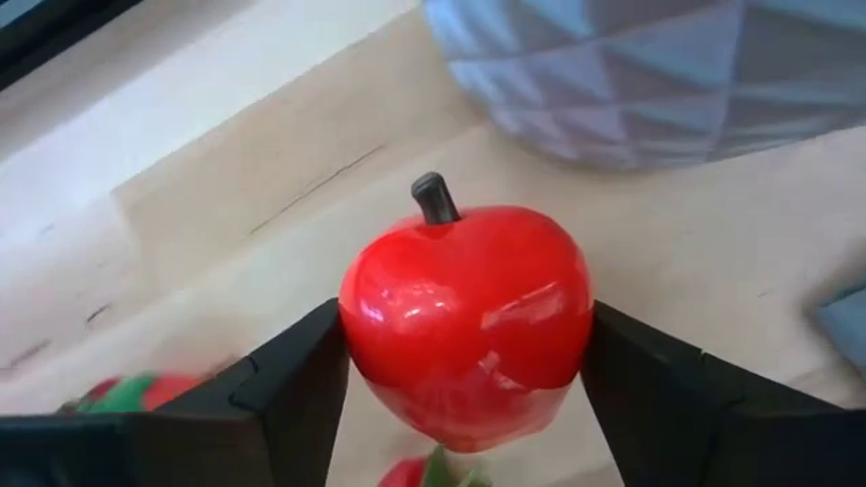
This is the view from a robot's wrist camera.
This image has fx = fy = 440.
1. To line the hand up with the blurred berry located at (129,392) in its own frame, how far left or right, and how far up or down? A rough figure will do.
The gripper should go 10 centimetres left and 3 centimetres down.
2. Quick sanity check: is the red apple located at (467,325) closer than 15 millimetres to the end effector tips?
no
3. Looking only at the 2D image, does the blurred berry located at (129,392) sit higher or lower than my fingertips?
The blurred berry located at (129,392) is lower in the 2D image.
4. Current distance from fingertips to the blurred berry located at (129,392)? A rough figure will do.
That's about 11 centimetres.
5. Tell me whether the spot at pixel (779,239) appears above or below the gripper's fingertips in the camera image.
The spot at pixel (779,239) appears above the gripper's fingertips in the camera image.
